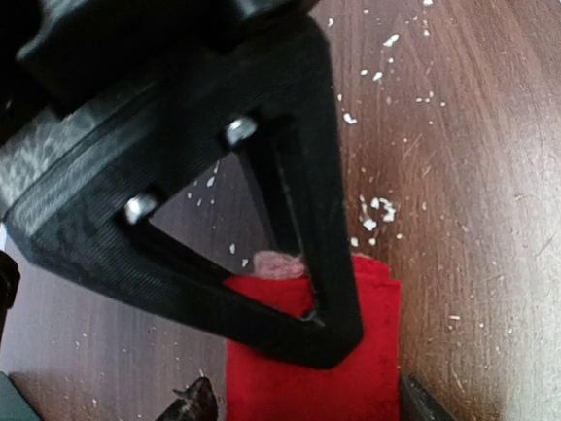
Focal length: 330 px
Input: How far apart are the fingertips and the small red sock, in centimeters?
Output: 2
